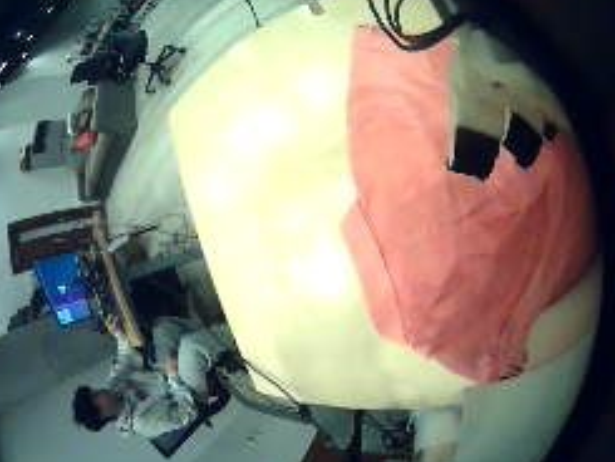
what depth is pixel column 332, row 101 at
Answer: Roughly 244mm.
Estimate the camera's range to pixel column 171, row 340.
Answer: Roughly 866mm.
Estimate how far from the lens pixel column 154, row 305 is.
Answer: Roughly 1272mm.
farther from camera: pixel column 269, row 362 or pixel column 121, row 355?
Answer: Pixel column 121, row 355.
